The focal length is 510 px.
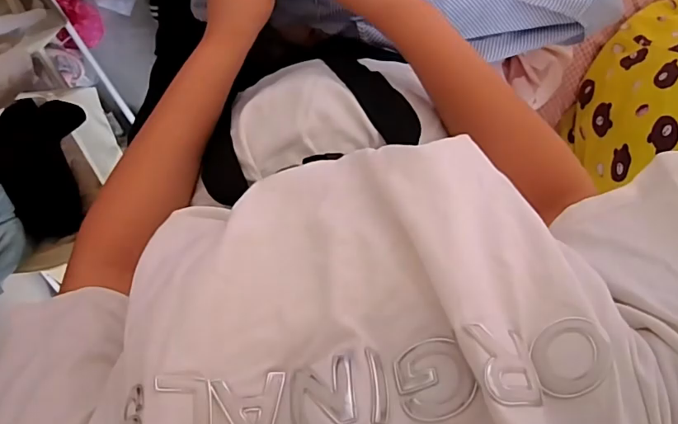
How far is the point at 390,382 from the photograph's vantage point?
181mm

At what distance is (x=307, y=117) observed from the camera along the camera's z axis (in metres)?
0.350

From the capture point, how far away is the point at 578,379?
0.520ft

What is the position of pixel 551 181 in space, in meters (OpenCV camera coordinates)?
(0.157, -0.019, 0.350)

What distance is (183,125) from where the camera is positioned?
13.88 inches

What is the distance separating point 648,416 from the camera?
0.459 feet

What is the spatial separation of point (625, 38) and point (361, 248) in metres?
0.636

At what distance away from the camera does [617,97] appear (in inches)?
22.93

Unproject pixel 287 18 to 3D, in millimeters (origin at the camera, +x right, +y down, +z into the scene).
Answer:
(-66, -261, 646)

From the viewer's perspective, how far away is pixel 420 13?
0.368 meters

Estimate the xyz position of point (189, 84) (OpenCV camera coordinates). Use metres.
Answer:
(-0.112, -0.095, 0.360)

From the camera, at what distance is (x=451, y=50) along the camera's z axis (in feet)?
1.214

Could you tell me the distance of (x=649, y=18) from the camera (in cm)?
62.6
